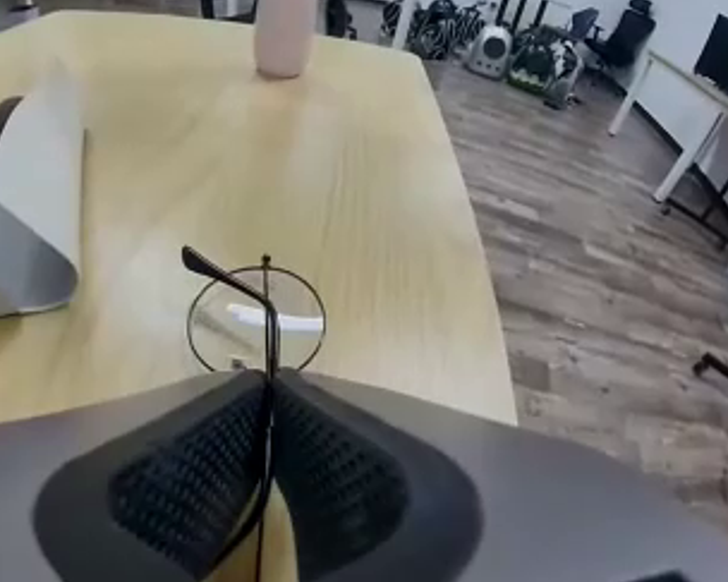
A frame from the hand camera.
farther from camera (the point at <484, 199> vs the point at <516, 39>) ... The point at <516, 39>
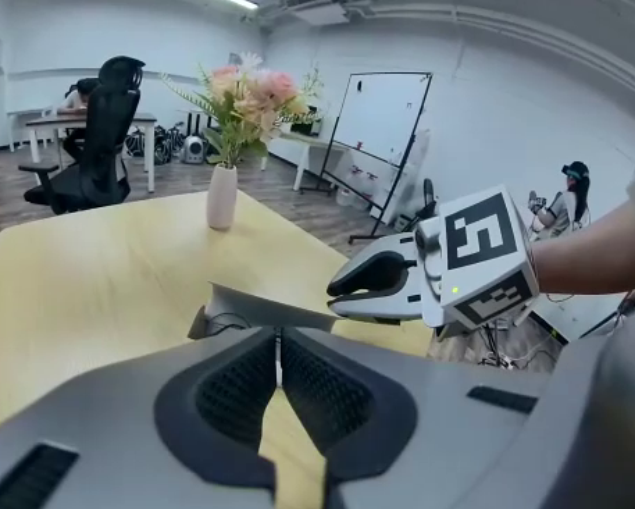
farther from camera (the point at <277, 271> vs the black office chair at <106, 149>) ... The black office chair at <106, 149>
